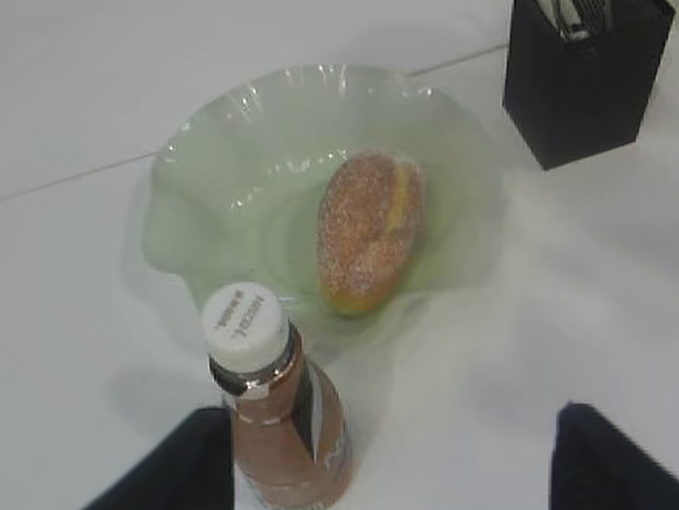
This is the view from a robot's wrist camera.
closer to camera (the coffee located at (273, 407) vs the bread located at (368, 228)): the coffee
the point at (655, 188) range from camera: 49.7 cm
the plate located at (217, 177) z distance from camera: 50.4 cm
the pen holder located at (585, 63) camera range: 44.9 cm
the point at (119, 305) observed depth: 48.9 cm
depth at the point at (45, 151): 57.5 cm
